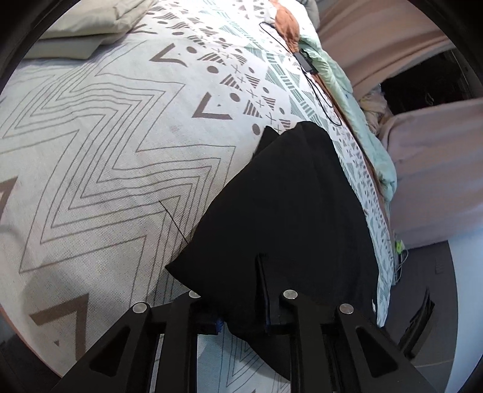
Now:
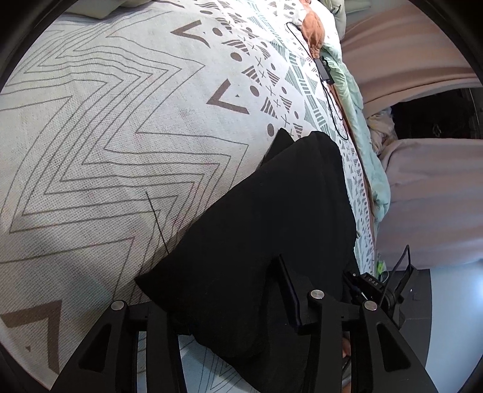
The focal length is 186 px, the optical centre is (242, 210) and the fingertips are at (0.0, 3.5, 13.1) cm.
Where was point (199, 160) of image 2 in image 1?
[194, 166]
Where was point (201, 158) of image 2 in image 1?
[195, 164]
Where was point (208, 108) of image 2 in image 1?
[194, 121]
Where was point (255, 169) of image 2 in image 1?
[244, 166]
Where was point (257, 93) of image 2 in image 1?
[237, 99]
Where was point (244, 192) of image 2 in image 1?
[239, 187]
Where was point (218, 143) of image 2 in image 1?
[207, 149]
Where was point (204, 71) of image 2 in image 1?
[185, 89]
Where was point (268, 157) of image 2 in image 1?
[256, 154]
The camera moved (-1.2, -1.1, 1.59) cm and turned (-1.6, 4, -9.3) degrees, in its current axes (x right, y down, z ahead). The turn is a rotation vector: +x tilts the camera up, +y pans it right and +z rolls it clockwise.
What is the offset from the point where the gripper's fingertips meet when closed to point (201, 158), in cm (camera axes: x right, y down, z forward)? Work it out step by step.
Same point in image 1: (195, 164)
Lens distortion: small
With the camera's turn undone = (195, 164) rotated by (1.6, -4, 9.3) degrees = (189, 149)
Disparity in x = 189 − 201 = -12 px
Pixels from centre = 189 − 242 = -53 px
Depth = (focal length × move right − pixels from centre × move ahead) / disparity = (186 × (-1.2) − (-53) × 1.59) / (-12) = (-223.2 − (-84.27)) / (-12) = -138.93 / (-12) = 11.6 cm
Right of the camera ≈ -2.7 cm
Down from the camera ≈ -3.4 cm
From the fingertips = (right, down, depth) − fingertips = (-2.7, -3.4, 11.6) − (0.0, 3.5, 13.1) = (-2.7, -6.9, -1.5) cm
Between the fingers? no
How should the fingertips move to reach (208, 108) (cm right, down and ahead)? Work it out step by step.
Same point in image 1: (194, 121)
Lens distortion: significant, but it mostly cancels in the depth
With the camera's turn undone = (194, 121) rotated by (1.6, -4, 9.3) degrees = (195, 105)
Disparity in x = 195 − 208 = -13 px
Pixels from centre = 195 − 242 = -47 px
Depth = (focal length × move right − pixels from centre × move ahead) / disparity = (186 × (-1.2) − (-47) × 1.59) / (-13) = (-223.2 − (-74.73)) / (-13) = -148.47 / (-13) = 11.4 cm
Right of the camera ≈ -2.4 cm
Down from the camera ≈ -7.1 cm
From the fingertips = (right, down, depth) − fingertips = (-2.4, -7.1, 11.4) − (0.0, 3.5, 13.1) = (-2.4, -10.6, -1.7) cm
Between the fingers? no
